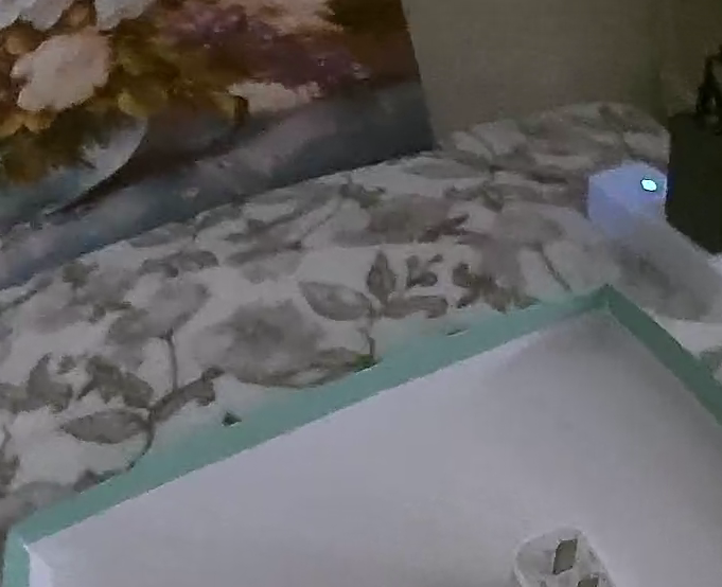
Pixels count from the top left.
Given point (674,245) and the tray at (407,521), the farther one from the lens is point (674,245).
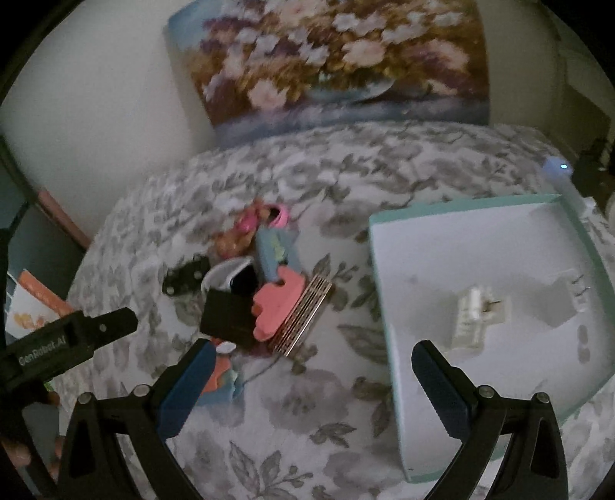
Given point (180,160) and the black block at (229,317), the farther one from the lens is point (180,160).
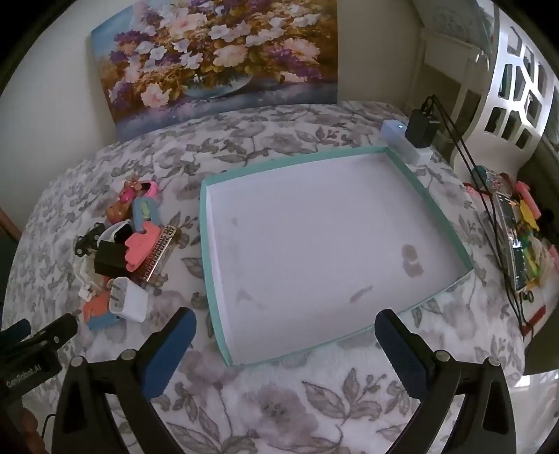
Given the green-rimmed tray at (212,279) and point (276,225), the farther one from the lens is point (276,225).
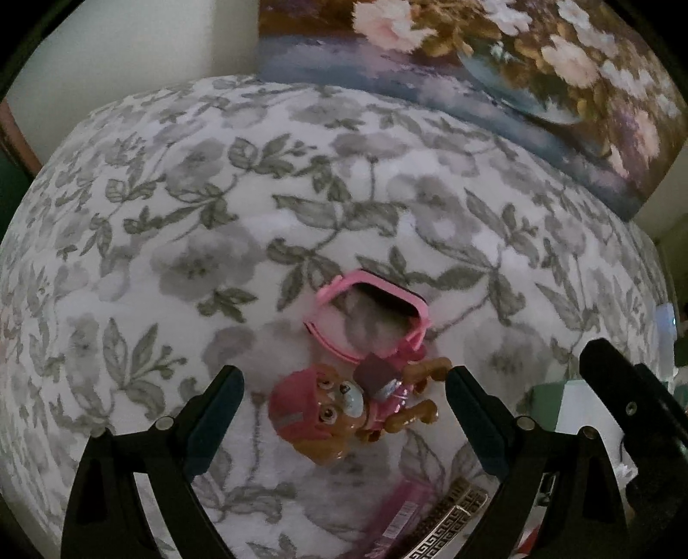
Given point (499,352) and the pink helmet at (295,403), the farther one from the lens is point (499,352).
